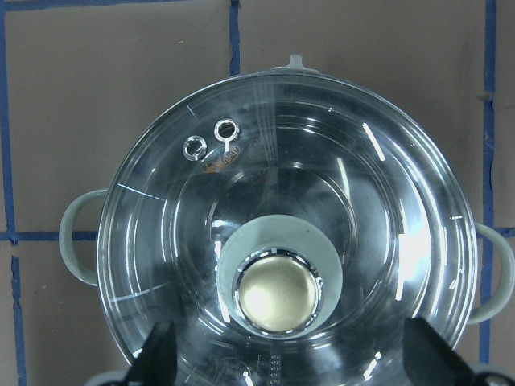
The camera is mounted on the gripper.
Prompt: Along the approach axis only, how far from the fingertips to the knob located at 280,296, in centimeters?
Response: 1.9 centimeters

